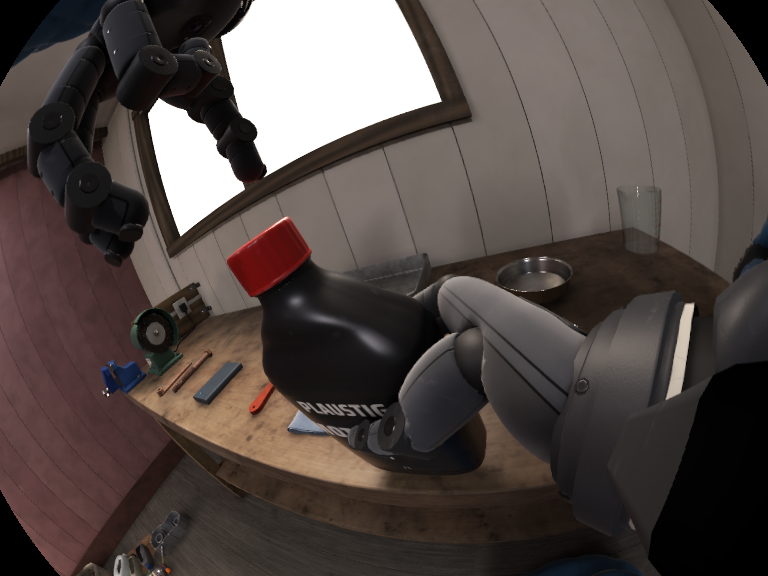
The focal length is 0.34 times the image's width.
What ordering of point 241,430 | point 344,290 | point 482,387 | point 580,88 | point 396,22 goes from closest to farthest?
point 482,387
point 344,290
point 241,430
point 580,88
point 396,22

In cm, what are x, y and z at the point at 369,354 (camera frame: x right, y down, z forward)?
(-0.6, 2.8, 10.8)

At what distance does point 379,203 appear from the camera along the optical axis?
0.731 metres

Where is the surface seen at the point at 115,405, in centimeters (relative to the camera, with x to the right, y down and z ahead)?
(-179.3, 78.5, 94.5)

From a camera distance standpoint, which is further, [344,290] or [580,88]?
[580,88]

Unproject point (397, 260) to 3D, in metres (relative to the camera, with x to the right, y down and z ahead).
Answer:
(0.039, -0.080, 0.753)

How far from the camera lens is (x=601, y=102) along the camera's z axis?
0.415 metres

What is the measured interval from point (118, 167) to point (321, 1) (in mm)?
1647

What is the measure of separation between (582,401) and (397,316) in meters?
0.086

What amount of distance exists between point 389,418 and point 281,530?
134.4 centimetres

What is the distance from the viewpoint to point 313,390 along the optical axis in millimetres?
130

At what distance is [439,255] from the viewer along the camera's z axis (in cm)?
75.4

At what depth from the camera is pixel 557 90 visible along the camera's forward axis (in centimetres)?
45.0

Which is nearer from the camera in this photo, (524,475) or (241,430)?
(524,475)

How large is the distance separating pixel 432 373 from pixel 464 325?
2.2 cm

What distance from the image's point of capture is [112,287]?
1.112m

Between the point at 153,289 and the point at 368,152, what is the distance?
172.2 centimetres

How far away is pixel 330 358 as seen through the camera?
0.115 meters

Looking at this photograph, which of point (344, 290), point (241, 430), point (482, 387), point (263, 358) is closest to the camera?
point (482, 387)

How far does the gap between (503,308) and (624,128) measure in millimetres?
873

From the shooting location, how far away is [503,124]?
1.786ft

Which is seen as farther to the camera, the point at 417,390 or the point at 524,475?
the point at 524,475

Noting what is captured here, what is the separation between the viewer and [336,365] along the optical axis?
11.4 centimetres
